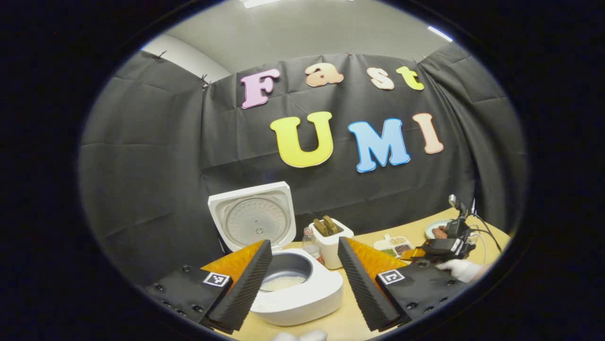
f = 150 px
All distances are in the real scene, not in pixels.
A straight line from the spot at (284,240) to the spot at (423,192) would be 967 millimeters long.
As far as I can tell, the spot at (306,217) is 892 millimeters from the camera.
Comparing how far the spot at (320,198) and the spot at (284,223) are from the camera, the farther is the spot at (320,198).
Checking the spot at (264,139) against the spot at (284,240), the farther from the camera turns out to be the spot at (264,139).
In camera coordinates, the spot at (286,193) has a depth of 487 millimeters.
